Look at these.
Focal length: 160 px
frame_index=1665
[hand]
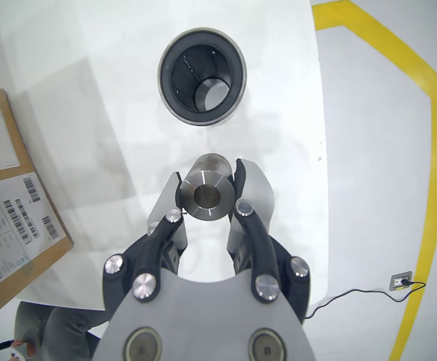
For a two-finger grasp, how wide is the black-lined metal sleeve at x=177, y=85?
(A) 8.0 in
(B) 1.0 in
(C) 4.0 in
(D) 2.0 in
D

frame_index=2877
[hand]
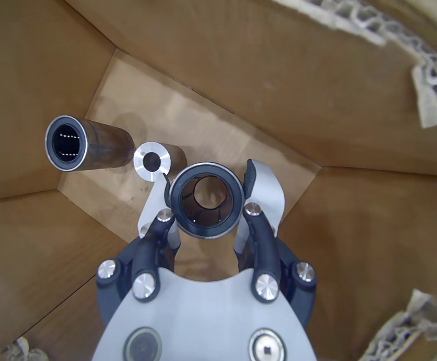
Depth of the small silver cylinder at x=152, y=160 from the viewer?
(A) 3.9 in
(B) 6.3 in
B

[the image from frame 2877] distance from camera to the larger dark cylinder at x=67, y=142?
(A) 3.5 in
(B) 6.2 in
B

